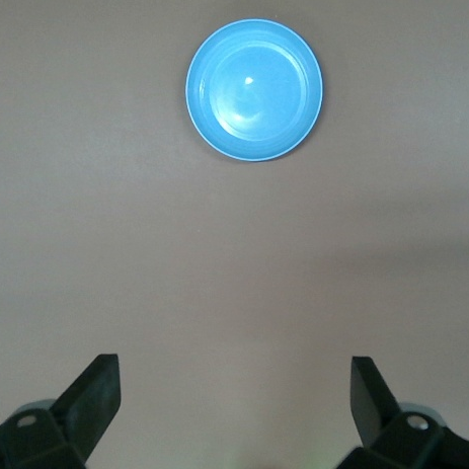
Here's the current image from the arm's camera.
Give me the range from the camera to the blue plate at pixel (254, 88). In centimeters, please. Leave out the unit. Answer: 58.6
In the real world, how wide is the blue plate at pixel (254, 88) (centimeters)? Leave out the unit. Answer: 20.0
